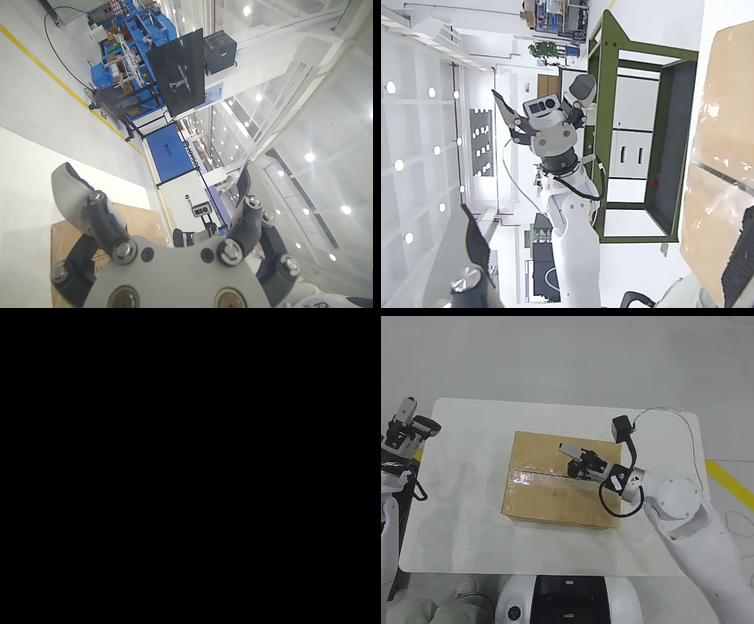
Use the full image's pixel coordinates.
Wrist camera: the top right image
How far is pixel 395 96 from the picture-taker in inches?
223.47

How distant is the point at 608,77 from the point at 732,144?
615 millimetres

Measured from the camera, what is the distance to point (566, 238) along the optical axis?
474 mm

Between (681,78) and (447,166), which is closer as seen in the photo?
(681,78)

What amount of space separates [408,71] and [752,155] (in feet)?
22.360

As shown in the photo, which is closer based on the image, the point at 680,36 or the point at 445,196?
the point at 680,36

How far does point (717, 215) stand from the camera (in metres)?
0.225

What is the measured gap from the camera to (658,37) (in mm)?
2220

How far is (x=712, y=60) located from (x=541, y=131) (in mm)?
257

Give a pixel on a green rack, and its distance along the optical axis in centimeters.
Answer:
(636,145), 189.5 centimeters

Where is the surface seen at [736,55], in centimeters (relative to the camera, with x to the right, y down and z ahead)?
(13.3, -8.1, 20.6)

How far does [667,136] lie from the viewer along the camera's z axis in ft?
3.627

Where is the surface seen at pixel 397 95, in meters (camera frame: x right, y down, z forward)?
(-3.129, -1.050, 5.701)

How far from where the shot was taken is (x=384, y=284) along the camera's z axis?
509.7cm

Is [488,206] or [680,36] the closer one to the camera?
[680,36]

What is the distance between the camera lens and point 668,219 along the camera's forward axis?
1046 millimetres

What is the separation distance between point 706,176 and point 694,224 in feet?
0.196

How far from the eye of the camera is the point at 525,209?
21.446 feet
